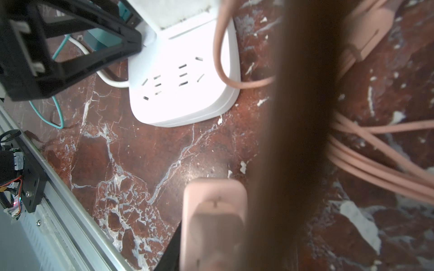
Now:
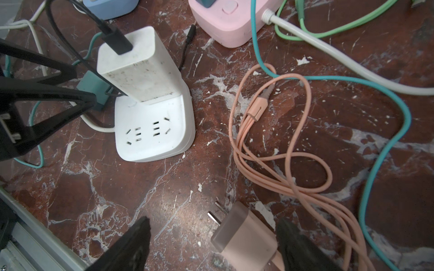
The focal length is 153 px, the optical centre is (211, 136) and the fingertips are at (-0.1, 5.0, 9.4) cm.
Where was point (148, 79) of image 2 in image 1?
out of view
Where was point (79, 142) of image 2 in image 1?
[96, 101]
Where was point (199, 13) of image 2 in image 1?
out of view
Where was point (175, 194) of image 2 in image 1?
[206, 172]
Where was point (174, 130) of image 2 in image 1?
[210, 76]
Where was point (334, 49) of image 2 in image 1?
out of view
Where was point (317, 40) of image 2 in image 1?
out of view
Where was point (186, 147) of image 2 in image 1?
[225, 107]
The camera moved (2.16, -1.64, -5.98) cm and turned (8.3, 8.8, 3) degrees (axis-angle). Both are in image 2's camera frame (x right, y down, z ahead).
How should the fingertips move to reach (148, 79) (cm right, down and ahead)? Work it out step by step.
Match in image 1: out of view, so can't triangulate
Depth ≈ 14.0 cm
Right of the camera ≈ -5.8 cm
Down from the camera ≈ -4.8 cm
Offset = (right, down, depth) − fingertips = (-5.8, -4.8, 14.0) − (-0.1, 5.0, 9.4) = (-5.7, -9.8, 4.6) cm
If I closed now, would that point be between the fingertips? no
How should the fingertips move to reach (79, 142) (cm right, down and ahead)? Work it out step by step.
Match in image 1: (96, 101)
Lens distortion: small
Without the rotation = (96, 101) rotated by (-8.3, -8.8, -3) degrees = (56, 128)
Parallax in x = 56 − 79 = -23 px
Pixels from centre = 56 − 211 = -155 px
Depth = (focal length × move right − pixels from centre × move ahead) ÷ parallax = (153 × 2.16 − (-155) × (-5.98)) ÷ (-23) = (330.48 − 926.9) ÷ (-23) = -596.42 ÷ (-23) = 25.9 cm
Right of the camera = (x − centre x) × depth ÷ focal length = (79 − 211) × 25.9 ÷ 153 = -22.3 cm
Down from the camera = (y − centre y) × depth ÷ focal length = (142 − 136) × 25.9 ÷ 153 = 1.0 cm
Offset = (right, down, depth) − fingertips = (-22.3, 1.0, 25.9) − (-0.1, 5.0, 9.4) = (-22.2, -4.0, 16.5) cm
If I closed now, would that point be between the fingertips? no
